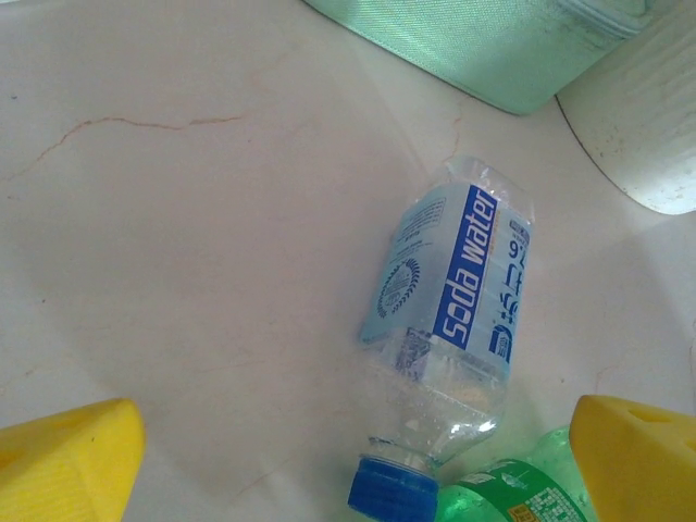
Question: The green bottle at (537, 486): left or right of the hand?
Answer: Right for the green bottle at (537, 486).

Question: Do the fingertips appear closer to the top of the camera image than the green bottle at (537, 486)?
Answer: Yes.

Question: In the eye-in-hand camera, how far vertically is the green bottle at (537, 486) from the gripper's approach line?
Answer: Shift 3.2 in down to line up.

